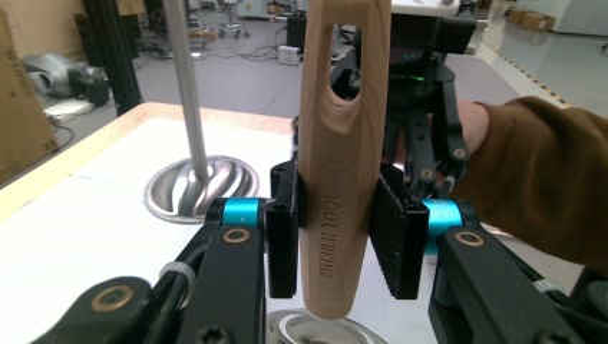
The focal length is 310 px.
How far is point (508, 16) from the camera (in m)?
4.364
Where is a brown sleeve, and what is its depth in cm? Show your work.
Position in the image: (532, 184)
Edges: (527, 241), (573, 108)
Apparent size = sqrt((573 - 527)**2 + (241 - 108)**2) = 141 px
Physical size ~ 11.8 cm
Distance from the camera = focal length * physical size / apparent size = 310 * 11.8 / 141 = 25.9 cm
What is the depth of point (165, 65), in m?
2.779
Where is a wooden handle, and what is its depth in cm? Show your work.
Position in the image: (340, 123)
Edges: (298, 155), (379, 161)
Apparent size = sqrt((379 - 298)**2 + (161 - 155)**2) = 81 px
Physical size ~ 2.3 cm
Distance from the camera = focal length * physical size / apparent size = 310 * 2.3 / 81 = 8.8 cm
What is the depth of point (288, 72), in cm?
276.8
